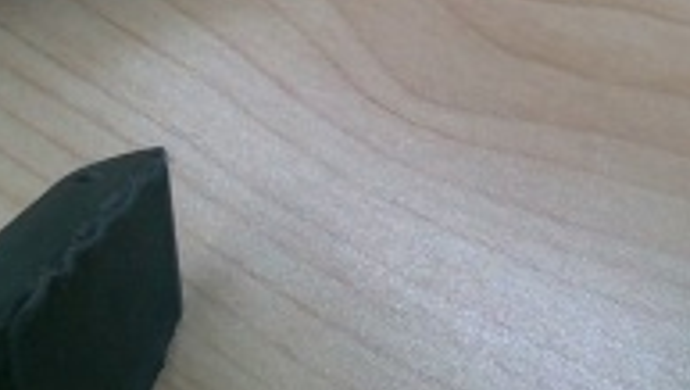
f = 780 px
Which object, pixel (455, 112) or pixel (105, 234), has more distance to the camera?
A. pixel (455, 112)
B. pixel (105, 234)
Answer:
A
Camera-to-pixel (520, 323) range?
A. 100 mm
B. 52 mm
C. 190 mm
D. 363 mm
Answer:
A
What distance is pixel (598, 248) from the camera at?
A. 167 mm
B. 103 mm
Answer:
B
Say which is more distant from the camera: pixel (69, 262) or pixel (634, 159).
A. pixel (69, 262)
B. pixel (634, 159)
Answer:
B
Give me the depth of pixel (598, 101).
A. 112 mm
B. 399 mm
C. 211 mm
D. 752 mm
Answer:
A
